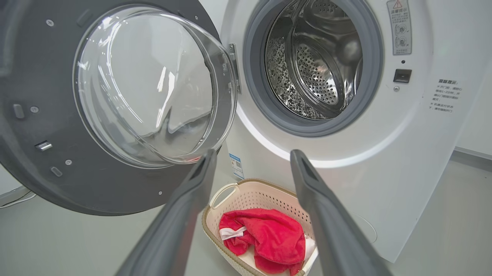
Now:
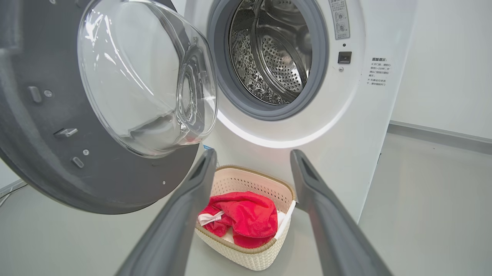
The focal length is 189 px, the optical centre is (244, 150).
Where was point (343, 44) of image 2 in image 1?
[402, 61]
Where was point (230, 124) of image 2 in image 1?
[259, 136]
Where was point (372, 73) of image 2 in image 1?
[437, 96]
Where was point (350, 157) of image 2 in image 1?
[397, 187]
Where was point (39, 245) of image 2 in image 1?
[66, 239]
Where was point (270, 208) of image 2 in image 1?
[298, 233]
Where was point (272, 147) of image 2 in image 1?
hidden
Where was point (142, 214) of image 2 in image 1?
hidden
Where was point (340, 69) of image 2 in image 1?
[396, 89]
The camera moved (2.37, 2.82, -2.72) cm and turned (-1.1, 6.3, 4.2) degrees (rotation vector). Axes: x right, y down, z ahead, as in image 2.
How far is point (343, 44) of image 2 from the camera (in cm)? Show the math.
Match in image 1: (402, 61)
Lens distortion: too large to triangulate
Depth ≈ 32.4 cm
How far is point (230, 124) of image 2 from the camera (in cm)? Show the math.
Match in image 1: (259, 136)
Lens distortion: small
Corrected for the turn = (259, 136) rotated by (1.1, -6.3, -4.2) degrees = (237, 132)
Parallax in y = 132 − 124 = 8 px, too small to triangulate
Depth ≈ 60.1 cm
